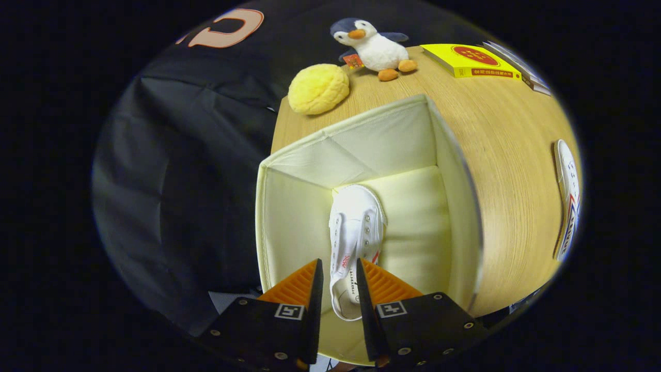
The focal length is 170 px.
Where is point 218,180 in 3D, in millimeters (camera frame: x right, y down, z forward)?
(-558, -67, 662)

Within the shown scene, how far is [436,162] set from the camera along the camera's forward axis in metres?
0.208

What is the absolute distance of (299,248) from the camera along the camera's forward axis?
20.9 centimetres

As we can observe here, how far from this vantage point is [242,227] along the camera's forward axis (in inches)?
28.40

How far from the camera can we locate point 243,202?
2.469 ft

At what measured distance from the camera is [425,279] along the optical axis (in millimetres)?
194

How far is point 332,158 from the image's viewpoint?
196 millimetres

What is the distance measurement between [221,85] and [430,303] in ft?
3.251

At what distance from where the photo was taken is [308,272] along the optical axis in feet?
0.401

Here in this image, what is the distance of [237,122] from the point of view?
0.649 meters

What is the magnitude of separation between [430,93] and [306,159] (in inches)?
11.60

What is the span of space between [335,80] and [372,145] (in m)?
0.246

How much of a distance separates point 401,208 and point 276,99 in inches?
32.95

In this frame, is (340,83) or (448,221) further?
(340,83)

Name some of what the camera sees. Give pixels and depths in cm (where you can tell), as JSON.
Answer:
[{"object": "cream fabric storage box", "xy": [454, 207]}, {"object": "yellow book", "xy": [469, 61]}, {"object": "yellow round plush", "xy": [317, 89], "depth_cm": 29.2}, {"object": "table", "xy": [516, 154]}, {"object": "penguin plush", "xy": [373, 48]}]

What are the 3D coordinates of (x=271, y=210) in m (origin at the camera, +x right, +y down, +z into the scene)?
(-0.077, 0.023, 0.189)

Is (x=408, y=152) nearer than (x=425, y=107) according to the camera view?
No

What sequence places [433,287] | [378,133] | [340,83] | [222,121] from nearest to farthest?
1. [378,133]
2. [433,287]
3. [340,83]
4. [222,121]
